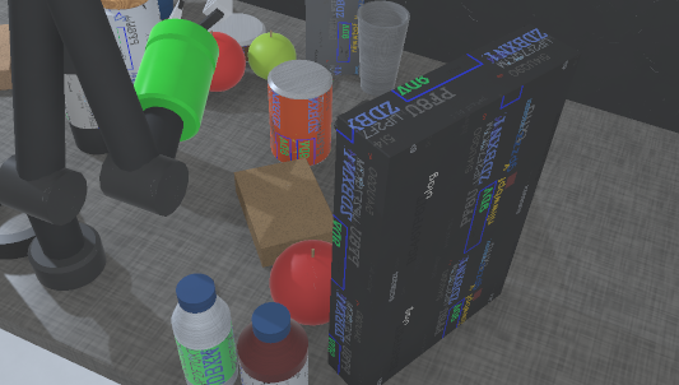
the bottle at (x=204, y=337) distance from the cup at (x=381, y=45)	475mm
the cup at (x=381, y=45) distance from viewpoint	882mm
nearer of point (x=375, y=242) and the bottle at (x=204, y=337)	point (x=375, y=242)
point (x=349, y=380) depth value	621mm
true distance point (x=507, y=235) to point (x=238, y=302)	275mm
